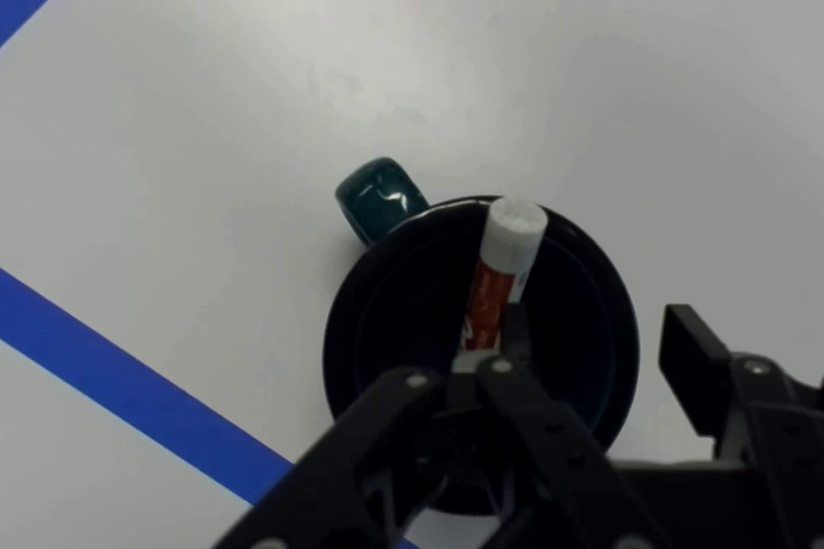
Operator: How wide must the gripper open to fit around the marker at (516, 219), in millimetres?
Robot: approximately 17 millimetres
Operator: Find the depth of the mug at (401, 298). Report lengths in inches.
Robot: approximately 7.3 inches
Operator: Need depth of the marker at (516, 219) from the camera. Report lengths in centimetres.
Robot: approximately 17.0 centimetres
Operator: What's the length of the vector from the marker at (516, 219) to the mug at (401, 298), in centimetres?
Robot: approximately 4.7 centimetres
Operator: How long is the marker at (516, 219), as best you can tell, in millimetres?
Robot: approximately 52 millimetres
